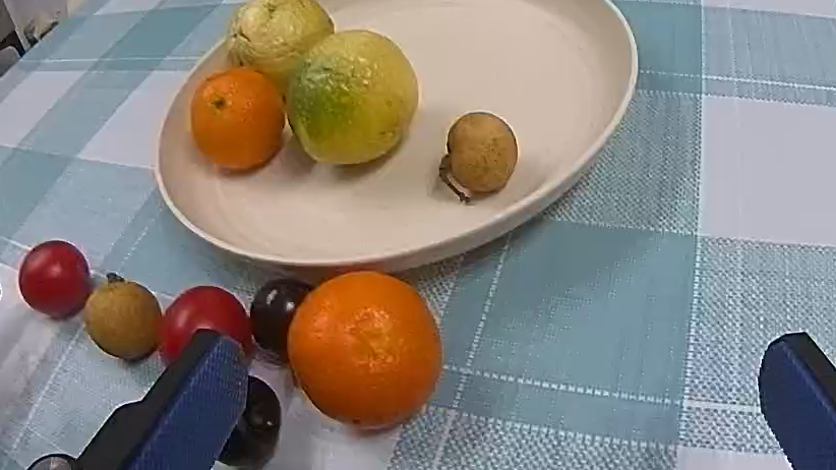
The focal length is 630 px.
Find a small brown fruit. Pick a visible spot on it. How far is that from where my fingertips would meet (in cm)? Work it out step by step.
Where the fingertips would meet: pixel (508, 339), depth ≈ 12.9 cm
Small brown fruit: pixel (482, 150), depth ≈ 21.7 cm
Forward = object depth - fingertip depth = 21.7 - 12.9 = 8.8 cm
Right of the fingertips ≈ -0.8 cm
Down from the fingertips ≈ -4.3 cm
Straight-line distance = sqrt(forward^2 + right^2 + down^2) = sqrt(8.8^2 + (-0.8)^2 + (-4.3)^2) = 9.8 cm
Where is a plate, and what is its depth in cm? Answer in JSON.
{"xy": [516, 40], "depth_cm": 29.6}
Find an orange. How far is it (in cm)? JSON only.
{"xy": [363, 338], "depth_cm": 15.1}
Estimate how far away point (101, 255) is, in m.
0.230
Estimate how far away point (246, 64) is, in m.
0.259
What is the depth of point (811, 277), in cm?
18.4
